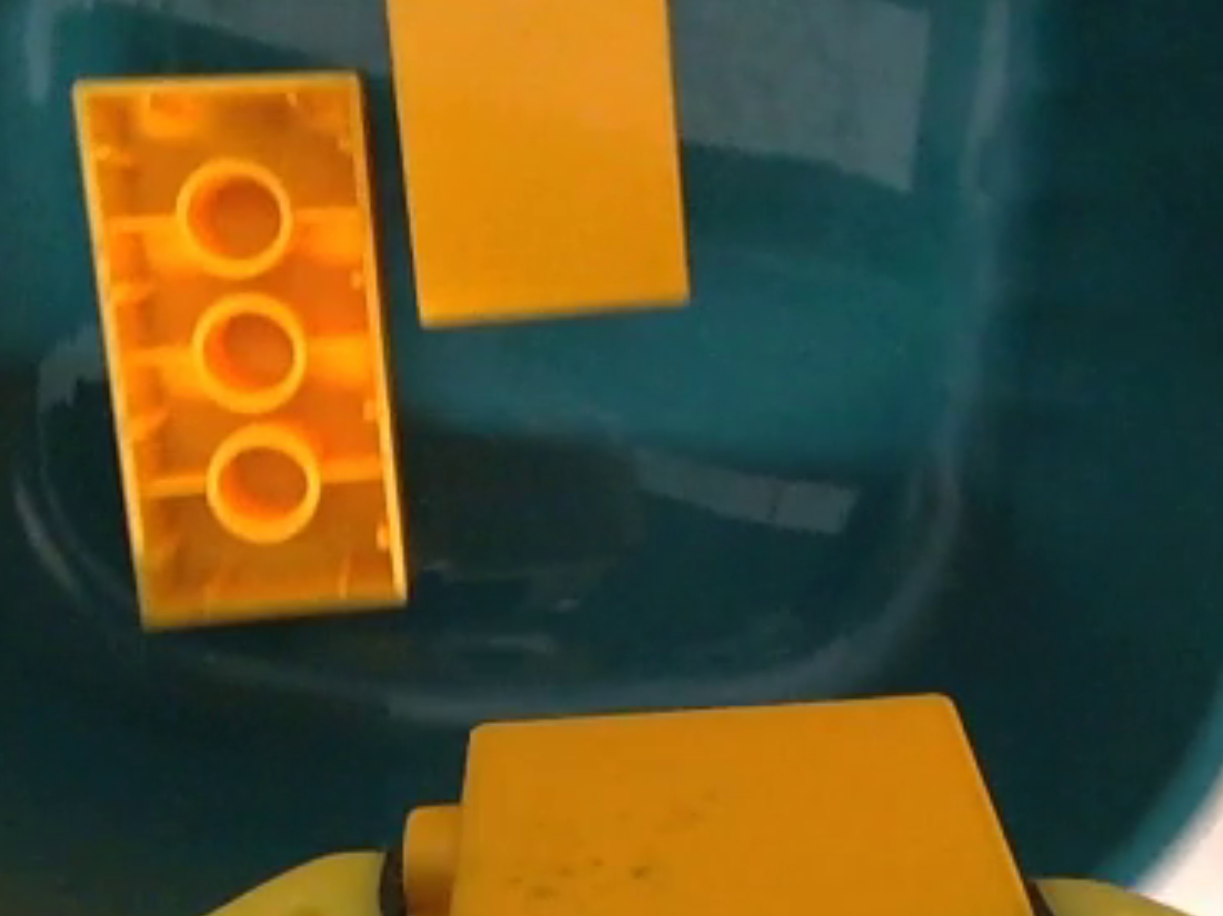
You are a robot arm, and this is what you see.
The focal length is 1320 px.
gripper opening for the orange-yellow lego at pixel (228, 201): 3.1cm
approx. length of the orange-yellow lego at pixel (228, 201): 6.4cm
